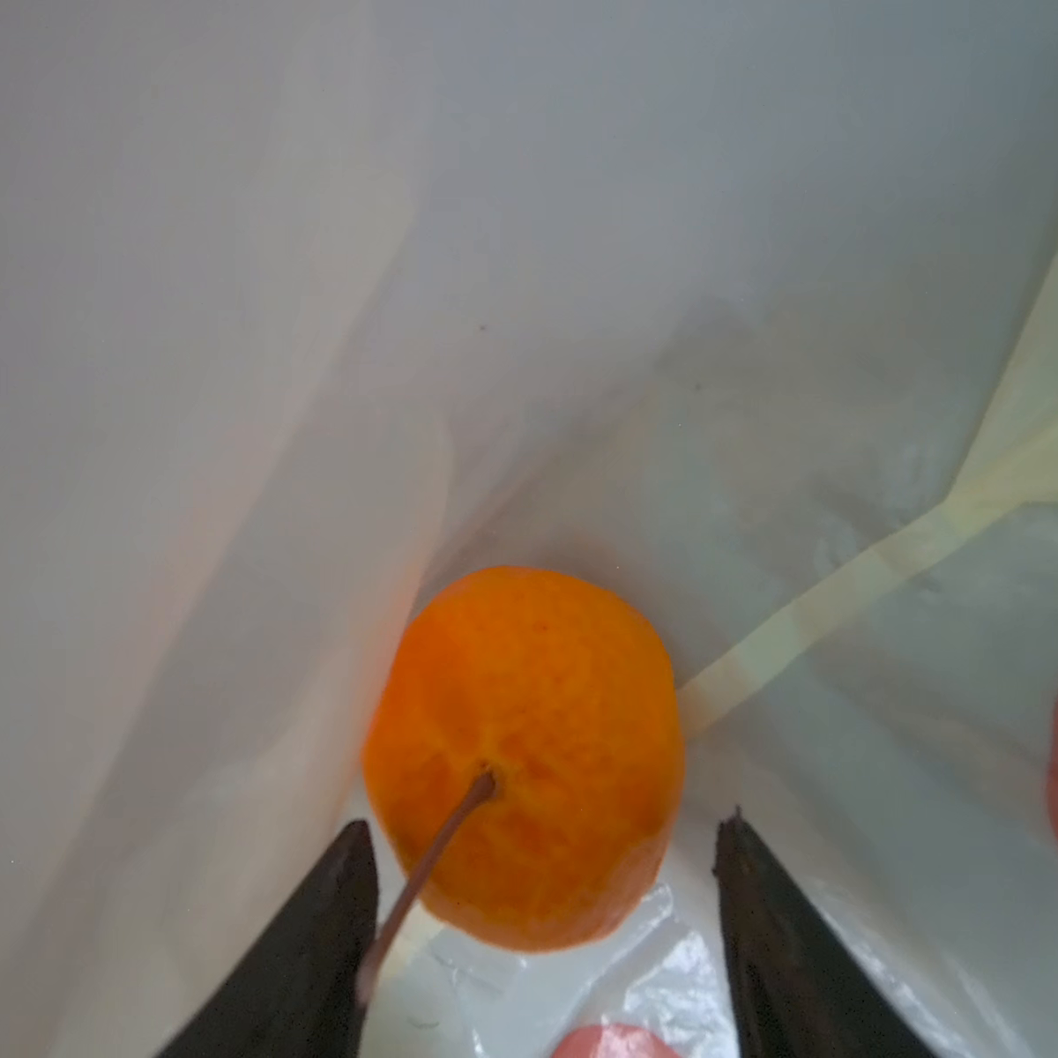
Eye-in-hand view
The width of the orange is 2.3 inches.
